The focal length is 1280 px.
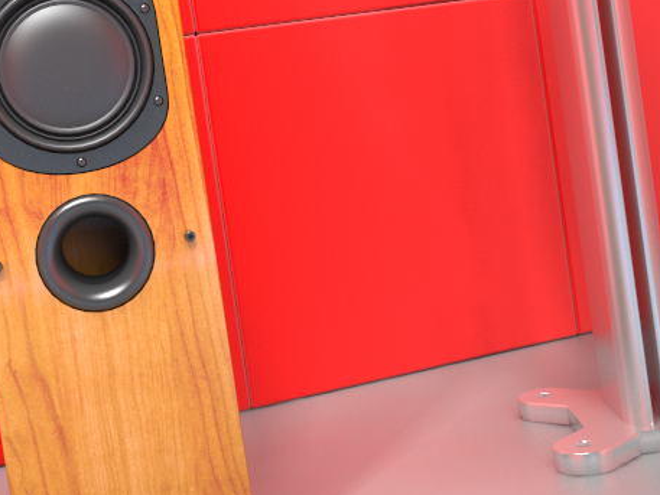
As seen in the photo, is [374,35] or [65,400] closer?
[65,400]

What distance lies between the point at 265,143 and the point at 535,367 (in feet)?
1.53

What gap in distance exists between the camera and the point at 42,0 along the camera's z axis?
41.8 inches

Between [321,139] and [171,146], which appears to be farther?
[321,139]

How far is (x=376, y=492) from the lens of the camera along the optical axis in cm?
131

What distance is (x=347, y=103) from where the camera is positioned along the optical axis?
173cm

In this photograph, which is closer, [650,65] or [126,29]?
[126,29]

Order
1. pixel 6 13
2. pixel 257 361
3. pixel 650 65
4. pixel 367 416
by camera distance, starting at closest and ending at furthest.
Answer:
pixel 6 13
pixel 367 416
pixel 257 361
pixel 650 65

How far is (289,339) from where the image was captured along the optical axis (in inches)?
67.7

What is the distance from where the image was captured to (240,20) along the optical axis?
5.46ft

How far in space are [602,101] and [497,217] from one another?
0.55 m

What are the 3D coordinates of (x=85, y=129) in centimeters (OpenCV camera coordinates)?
(-21, -10, 107)

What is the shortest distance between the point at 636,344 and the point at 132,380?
523 millimetres

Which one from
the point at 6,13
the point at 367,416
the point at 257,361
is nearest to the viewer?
the point at 6,13

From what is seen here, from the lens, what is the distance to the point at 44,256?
108cm

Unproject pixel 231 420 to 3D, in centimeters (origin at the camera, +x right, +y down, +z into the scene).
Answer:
(-9, 15, 113)

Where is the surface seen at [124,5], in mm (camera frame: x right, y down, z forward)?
(-174, -206, 1071)

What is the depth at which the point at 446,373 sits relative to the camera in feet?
5.79

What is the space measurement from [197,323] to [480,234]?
0.78 metres

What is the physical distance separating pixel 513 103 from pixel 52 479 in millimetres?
962

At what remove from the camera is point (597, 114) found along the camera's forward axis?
1293 millimetres

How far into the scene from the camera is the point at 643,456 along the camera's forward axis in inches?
51.5

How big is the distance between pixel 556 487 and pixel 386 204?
0.60 meters
